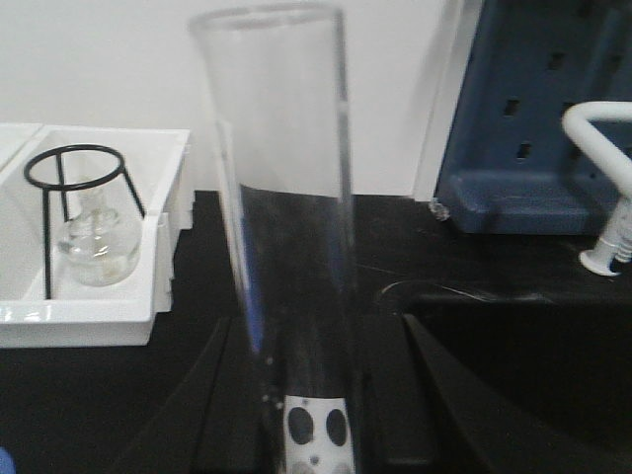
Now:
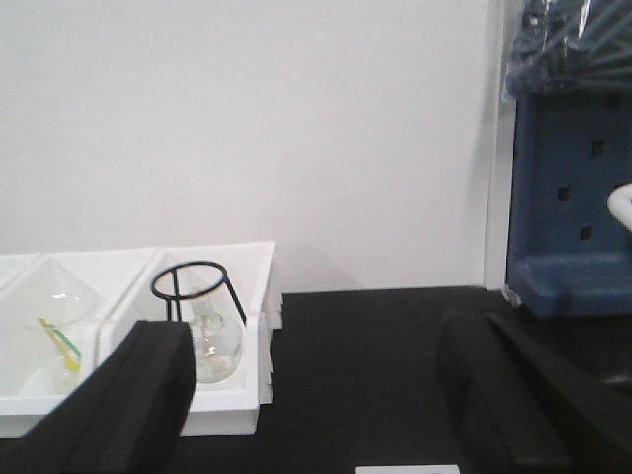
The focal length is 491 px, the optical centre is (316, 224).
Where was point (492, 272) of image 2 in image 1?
[423, 183]
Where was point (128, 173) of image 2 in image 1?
[2, 24]
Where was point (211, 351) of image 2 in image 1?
[102, 251]
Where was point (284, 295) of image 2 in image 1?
[197, 192]
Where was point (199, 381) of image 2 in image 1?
[86, 284]
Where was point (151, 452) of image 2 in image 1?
on the gripper
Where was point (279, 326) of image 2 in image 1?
[189, 226]
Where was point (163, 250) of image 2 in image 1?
[49, 128]
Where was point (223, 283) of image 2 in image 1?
[120, 174]
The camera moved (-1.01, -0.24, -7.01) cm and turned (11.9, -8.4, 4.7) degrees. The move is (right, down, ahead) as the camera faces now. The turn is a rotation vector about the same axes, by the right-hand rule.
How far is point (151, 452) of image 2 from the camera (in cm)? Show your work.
Match in image 1: it moves with the camera, so can't triangulate
Depth ~ 8.0 cm
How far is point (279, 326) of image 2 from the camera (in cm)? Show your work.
Match in image 1: (189, 226)
Lens distortion: small
Corrected for the turn = (189, 226) rotated by (-11.9, 8.4, -4.7) degrees = (266, 336)
Parallax in x = 266 - 279 = -13 px
Pixels from centre = 266 - 316 = -50 px
Depth = (focal length * move right - pixels from centre * move ahead) / parallax = (491 * (-1.01) - (-50) * (-7.01)) / (-13) = (-495.91 - 350.5) / (-13) = -846.41 / (-13) = 65.1 cm
